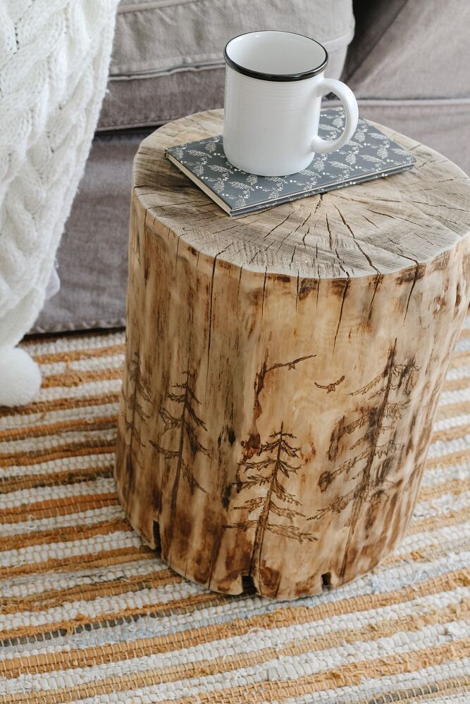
What depth would a depth sensor at the camera report for the mug handle?
96.6 centimetres

How much distance separates the camera from the gray notebook at (303, 184)?
97.9 centimetres

Longest side of the black rim of mug at (275, 75) — how long?
8.1 centimetres

